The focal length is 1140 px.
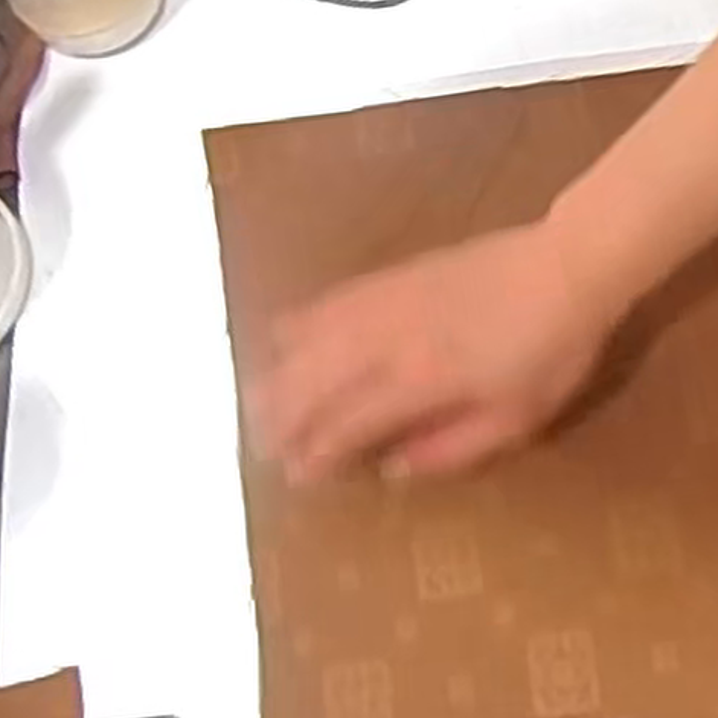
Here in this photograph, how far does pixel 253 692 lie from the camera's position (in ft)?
1.76

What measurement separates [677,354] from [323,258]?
0.591 feet

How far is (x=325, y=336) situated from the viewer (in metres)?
0.50

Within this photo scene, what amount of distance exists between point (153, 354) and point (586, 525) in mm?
227

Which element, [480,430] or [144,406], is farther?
[144,406]

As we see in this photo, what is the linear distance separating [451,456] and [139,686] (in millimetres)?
180

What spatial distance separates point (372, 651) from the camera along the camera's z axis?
533 mm

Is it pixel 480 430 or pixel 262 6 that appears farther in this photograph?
pixel 262 6

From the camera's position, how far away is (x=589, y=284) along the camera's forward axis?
43.7 cm

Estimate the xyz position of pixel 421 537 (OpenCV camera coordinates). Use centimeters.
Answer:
(3.0, 8.1, 54.1)

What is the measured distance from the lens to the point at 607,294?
1.431ft

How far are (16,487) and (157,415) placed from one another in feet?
0.24

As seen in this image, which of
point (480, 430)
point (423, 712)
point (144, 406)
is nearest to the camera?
point (480, 430)

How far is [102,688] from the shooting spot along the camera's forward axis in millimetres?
543

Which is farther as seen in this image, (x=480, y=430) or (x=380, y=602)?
(x=380, y=602)

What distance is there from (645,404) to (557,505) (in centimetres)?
6.4

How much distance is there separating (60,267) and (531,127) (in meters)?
0.25

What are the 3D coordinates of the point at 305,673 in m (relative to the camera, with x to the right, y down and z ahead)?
(-0.022, 0.137, 0.535)

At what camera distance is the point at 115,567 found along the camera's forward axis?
1.831 ft

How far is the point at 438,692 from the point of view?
1.723 ft

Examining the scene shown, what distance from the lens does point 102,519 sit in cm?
56.5

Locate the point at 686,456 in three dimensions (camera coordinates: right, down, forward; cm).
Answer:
(15.5, 4.6, 53.6)

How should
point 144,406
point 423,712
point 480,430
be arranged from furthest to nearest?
point 144,406 → point 423,712 → point 480,430
